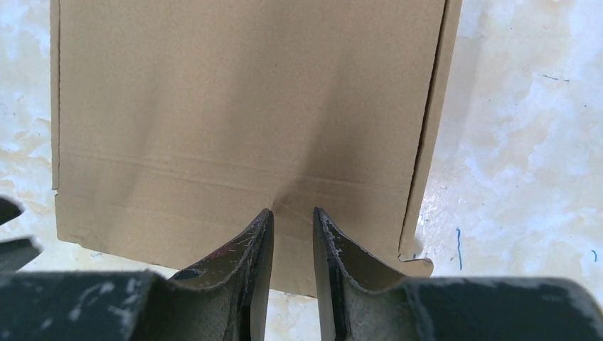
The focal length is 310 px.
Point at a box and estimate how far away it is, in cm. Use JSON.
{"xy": [239, 106], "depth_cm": 16.1}
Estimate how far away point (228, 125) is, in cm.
16.3
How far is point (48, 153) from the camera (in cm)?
21.1
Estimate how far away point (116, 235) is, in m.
0.18
